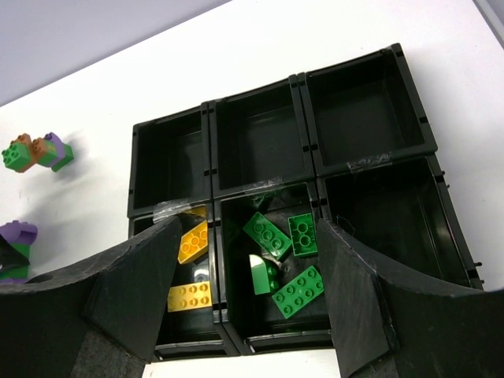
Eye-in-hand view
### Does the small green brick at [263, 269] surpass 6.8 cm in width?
No.

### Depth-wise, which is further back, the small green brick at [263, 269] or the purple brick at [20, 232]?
purple brick

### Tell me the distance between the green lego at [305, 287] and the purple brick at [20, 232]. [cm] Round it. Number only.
48

